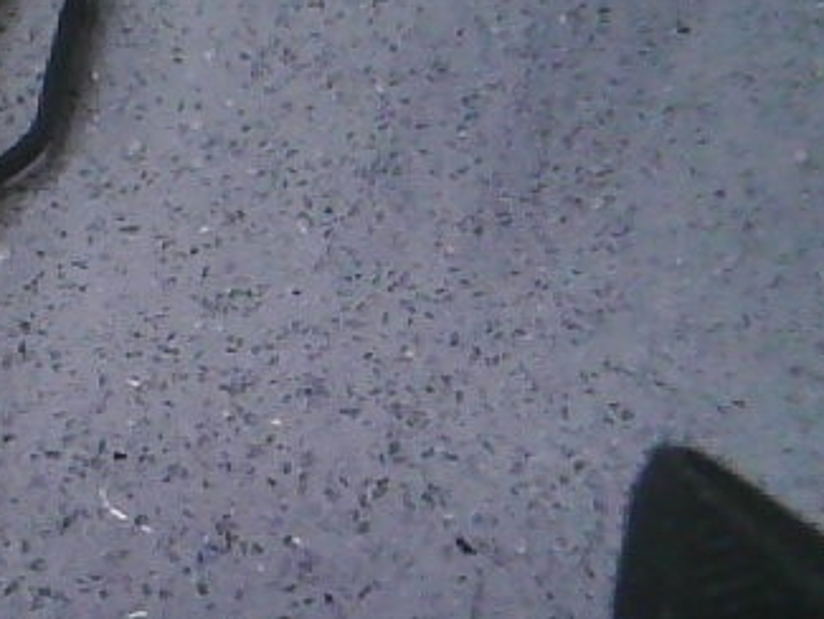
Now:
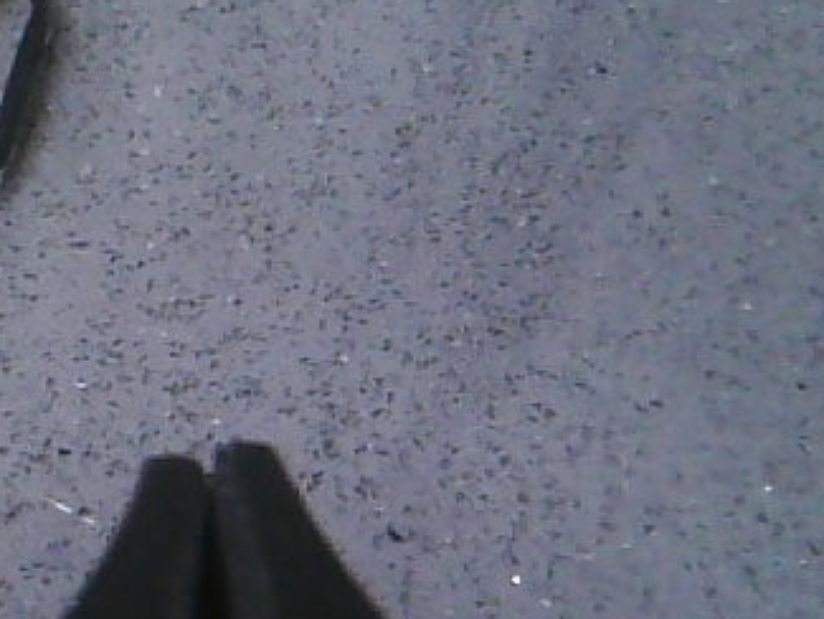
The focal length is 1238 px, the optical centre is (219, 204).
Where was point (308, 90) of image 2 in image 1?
[368, 54]
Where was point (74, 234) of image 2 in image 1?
[124, 217]
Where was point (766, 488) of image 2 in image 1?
out of view
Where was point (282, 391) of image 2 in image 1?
[345, 390]
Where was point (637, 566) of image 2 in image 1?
hidden
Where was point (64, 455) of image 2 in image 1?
[119, 459]
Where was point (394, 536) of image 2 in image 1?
[464, 547]
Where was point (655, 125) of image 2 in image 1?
[739, 92]
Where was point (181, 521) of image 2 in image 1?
on the gripper
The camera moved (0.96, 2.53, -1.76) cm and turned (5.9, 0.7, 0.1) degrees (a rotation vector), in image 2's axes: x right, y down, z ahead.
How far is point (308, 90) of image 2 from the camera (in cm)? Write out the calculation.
In image 1: (368, 54)
Lens distortion: small
With the camera's turn undone = (368, 54) rotated by (-5.9, -0.7, -0.1) degrees = (352, 182)
Shift in y = 182 − 90 = 92 px
Pixels from centre = 182 − 204 = -22 px
Depth = (focal length × move down − pixels from centre × move ahead) ÷ shift = (1238 × 2.53 − (-22) × (-1.76)) ÷ 92 = (3132.14 − 38.72) ÷ 92 = 3093.42 ÷ 92 = 33.6 cm
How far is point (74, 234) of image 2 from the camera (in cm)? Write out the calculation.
In image 1: (124, 217)
Lens distortion: small
With the camera's turn undone = (124, 217) rotated by (-5.9, -0.7, -0.1) degrees = (108, 345)
Shift in y = 345 − 234 = 111 px
Pixels from centre = 345 − 204 = 141 px
Depth = (focal length × move down − pixels from centre × move ahead) ÷ shift = (1238 × 2.53 − 141 × (-1.76)) ÷ 111 = (3132.14 − (-248.16)) ÷ 111 = 3380.3 ÷ 111 = 30.5 cm
